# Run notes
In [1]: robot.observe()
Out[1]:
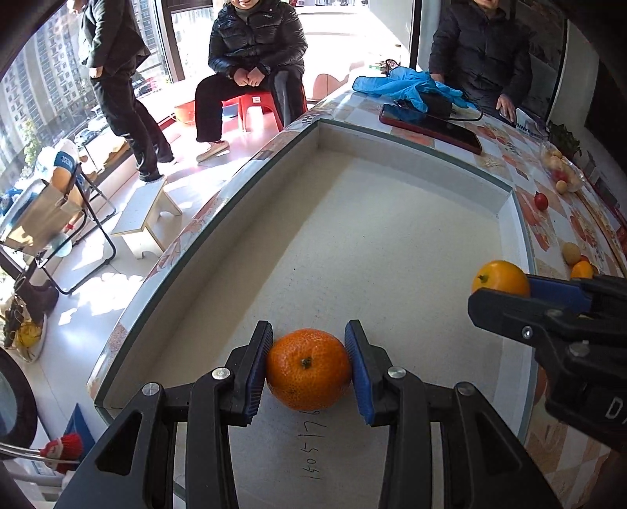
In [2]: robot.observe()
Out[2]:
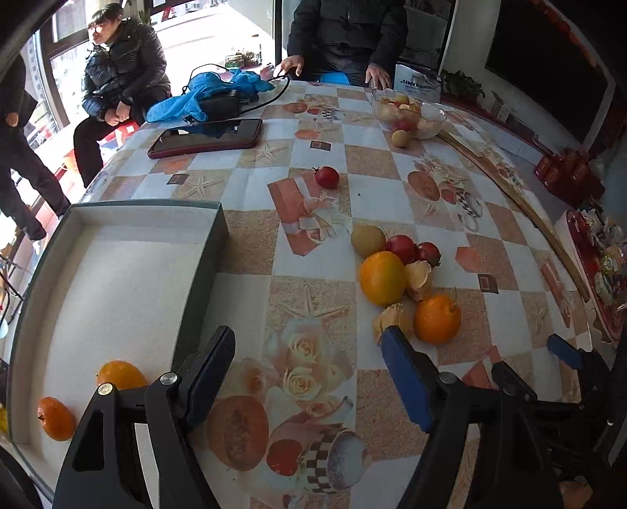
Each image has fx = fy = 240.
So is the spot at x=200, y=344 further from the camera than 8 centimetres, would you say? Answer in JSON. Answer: {"estimate": true}
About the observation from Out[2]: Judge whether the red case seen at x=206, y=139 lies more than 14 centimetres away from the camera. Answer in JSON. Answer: {"estimate": true}
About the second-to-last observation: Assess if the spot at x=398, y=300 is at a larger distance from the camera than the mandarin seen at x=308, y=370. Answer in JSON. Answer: {"estimate": true}
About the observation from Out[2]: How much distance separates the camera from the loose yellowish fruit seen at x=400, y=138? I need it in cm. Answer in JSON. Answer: {"estimate_cm": 27.4}
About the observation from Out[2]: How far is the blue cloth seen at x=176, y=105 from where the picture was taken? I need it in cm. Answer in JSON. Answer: {"estimate_cm": 28.7}
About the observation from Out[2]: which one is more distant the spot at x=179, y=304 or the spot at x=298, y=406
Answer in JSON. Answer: {"estimate": "spot at x=179, y=304"}
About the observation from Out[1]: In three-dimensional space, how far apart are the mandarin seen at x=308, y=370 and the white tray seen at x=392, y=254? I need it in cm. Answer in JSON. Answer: {"estimate_cm": 10.3}
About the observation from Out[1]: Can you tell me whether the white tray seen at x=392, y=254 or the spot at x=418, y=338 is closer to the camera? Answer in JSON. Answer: {"estimate": "spot at x=418, y=338"}
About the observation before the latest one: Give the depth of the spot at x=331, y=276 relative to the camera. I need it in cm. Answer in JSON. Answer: {"estimate_cm": 14.9}
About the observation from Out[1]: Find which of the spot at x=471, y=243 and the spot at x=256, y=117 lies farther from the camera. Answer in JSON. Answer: {"estimate": "spot at x=256, y=117"}
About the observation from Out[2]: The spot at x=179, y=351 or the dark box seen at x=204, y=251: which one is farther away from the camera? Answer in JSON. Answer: {"estimate": "dark box seen at x=204, y=251"}
